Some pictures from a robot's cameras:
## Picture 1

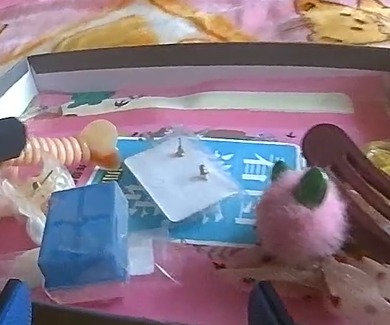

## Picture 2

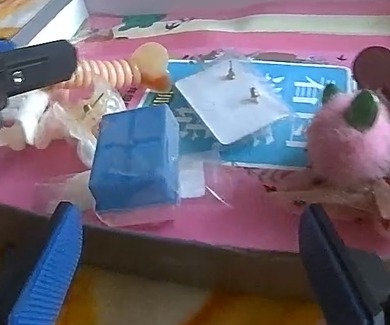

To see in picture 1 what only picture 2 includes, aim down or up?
Down

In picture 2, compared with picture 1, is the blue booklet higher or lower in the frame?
Higher

